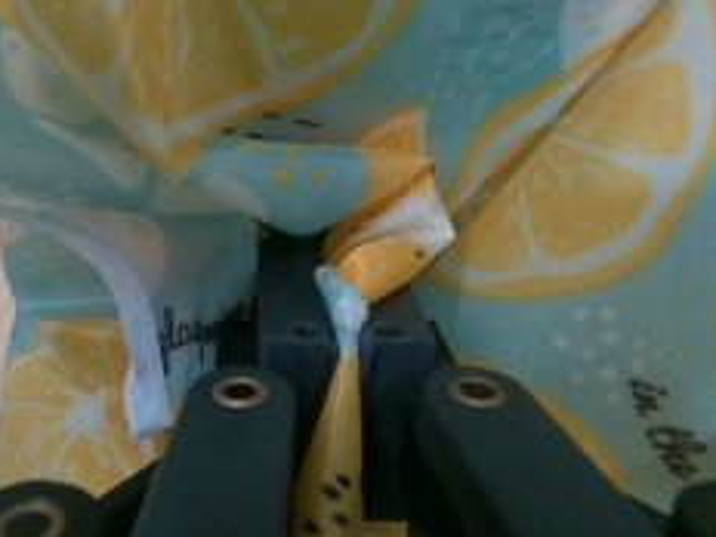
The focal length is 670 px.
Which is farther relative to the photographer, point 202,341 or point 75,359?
point 75,359

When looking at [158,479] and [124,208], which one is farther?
[124,208]

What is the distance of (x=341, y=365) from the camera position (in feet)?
0.271

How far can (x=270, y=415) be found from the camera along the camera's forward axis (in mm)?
67

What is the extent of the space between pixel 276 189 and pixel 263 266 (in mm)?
17

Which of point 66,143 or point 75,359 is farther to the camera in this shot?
point 75,359

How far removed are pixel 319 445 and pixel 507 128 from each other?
0.210 ft

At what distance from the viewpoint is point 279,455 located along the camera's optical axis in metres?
0.062

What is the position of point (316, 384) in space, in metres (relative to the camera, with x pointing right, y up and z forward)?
(-0.005, -0.014, 0.081)

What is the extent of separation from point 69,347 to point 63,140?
5.3 centimetres

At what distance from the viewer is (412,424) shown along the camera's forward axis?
0.266 feet

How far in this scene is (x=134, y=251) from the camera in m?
0.101

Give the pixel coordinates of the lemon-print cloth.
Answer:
(214, 16)

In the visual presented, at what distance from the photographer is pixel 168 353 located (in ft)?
0.294

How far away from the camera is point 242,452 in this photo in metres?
0.062

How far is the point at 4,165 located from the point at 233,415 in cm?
4.8

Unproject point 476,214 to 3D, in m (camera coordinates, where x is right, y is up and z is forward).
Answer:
(0.020, 0.010, 0.122)

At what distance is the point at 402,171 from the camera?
0.359 ft
